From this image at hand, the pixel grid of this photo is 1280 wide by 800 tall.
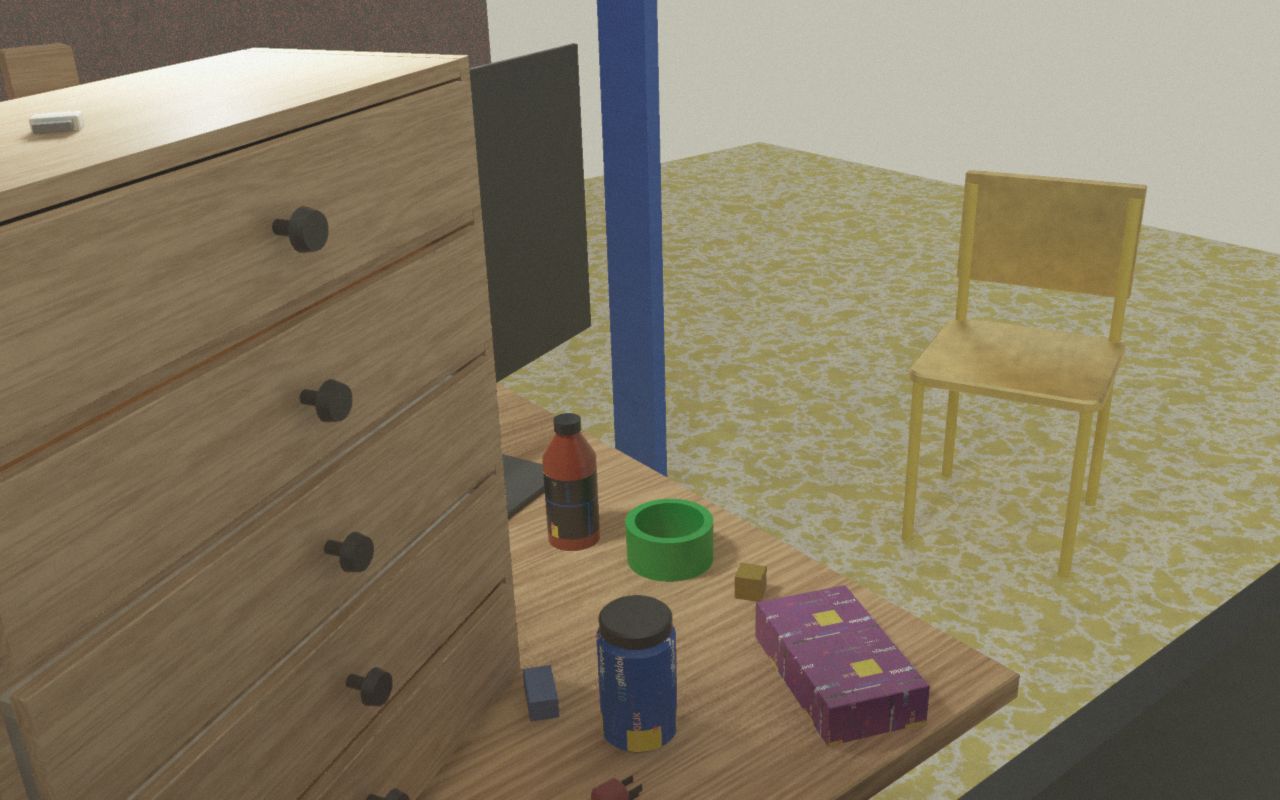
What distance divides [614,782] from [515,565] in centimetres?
39.5

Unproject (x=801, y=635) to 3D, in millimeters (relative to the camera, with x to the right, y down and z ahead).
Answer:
(150, 219, 1094)

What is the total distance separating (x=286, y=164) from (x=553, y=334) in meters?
0.84

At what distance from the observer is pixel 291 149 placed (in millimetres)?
705

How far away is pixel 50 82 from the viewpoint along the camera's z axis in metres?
2.18

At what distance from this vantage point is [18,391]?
55.1 centimetres

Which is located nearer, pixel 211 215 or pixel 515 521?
pixel 211 215

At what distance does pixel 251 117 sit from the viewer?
69.2cm

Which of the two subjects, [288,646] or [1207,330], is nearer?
[288,646]

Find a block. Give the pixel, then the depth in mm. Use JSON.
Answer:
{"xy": [750, 582], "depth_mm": 1211}

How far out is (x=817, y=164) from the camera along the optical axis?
6.64 m

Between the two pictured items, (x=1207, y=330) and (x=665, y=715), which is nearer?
(x=665, y=715)

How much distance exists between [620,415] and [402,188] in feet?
7.22

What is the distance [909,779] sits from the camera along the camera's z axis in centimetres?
219.7

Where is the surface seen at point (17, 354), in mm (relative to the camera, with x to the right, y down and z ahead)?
(-289, -21, 548)

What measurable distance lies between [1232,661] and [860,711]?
1.451 ft

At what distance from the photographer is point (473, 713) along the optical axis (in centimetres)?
102.5

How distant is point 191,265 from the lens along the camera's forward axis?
0.64 m
